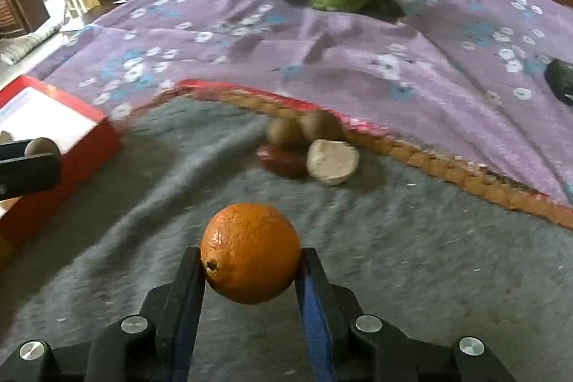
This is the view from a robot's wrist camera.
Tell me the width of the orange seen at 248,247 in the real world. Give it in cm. 3.2
